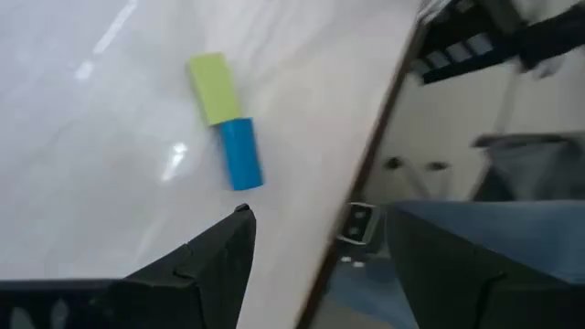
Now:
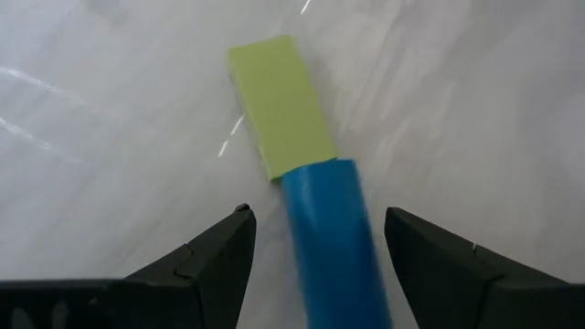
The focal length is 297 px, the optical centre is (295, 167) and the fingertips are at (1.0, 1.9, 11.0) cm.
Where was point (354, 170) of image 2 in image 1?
[249, 125]
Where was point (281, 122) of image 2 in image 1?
[216, 100]
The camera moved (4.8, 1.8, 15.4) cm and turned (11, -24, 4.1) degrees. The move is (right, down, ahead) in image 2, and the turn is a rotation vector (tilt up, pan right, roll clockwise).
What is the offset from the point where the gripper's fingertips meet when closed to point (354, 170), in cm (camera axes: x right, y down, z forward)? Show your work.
Match in image 1: (249, 125)
Lens distortion: small, but the parallax is too slight for a reliable depth
Estimated depth ≈ 11.3 cm
Right of the camera = (x − centre x) × depth / focal length = (354 − 295) × 11.3 / 297 = 2.2 cm
Down from the camera = (y − centre y) × depth / focal length = (170 − 167) × 11.3 / 297 = 0.1 cm
From the fingertips = (right, down, depth) − fingertips = (2.2, 0.1, 11.3) − (1.0, 1.9, 11.0) = (1.2, -1.8, 0.3) cm
Between the fingers? maybe
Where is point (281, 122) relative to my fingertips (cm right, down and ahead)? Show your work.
Match in image 1: (216, 100)
Lens distortion: small
Corrected for the turn = (216, 100) rotated by (-11, 24, -4.1) degrees = (341, 161)
Disparity in x = 341 − 281 = 60 px
Pixels from centre = 341 − 295 = 46 px
Depth = (focal length × move right − pixels from centre × move ahead) / disparity = (297 × 4.8 − 46 × 15.4) / 60 = (1425.6 − 708.4) / 60 = 717.2 / 60 = 12.0 cm
Right of the camera = (x − centre x) × depth / focal length = (281 − 295) × 12.0 / 297 = -0.6 cm
Down from the camera = (y − centre y) × depth / focal length = (122 − 167) × 12.0 / 297 = -1.8 cm
From the fingertips = (right, down, depth) − fingertips = (-0.6, -1.8, 12.0) − (1.0, 1.9, 11.0) = (-1.6, -3.7, 1.0) cm
Between the fingers? no
